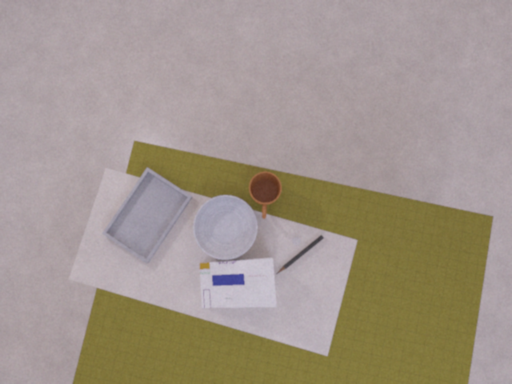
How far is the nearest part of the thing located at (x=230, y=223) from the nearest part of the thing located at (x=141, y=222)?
3.9 cm
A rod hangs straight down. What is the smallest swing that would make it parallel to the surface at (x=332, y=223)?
90 degrees
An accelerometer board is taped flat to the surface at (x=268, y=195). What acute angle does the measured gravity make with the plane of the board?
89 degrees
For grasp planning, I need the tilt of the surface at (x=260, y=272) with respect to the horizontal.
25 degrees
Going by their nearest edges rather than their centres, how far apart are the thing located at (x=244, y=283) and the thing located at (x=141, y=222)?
10.1 cm
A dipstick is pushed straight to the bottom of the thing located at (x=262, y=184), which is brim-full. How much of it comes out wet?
6.4 cm
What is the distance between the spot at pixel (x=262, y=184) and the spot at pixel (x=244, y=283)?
24.0 cm
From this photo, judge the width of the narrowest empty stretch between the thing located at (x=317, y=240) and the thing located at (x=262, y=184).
11.6 cm
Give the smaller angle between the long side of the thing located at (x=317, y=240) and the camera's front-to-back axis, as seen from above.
52 degrees
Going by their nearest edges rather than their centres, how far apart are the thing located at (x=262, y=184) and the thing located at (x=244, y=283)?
9.1 cm
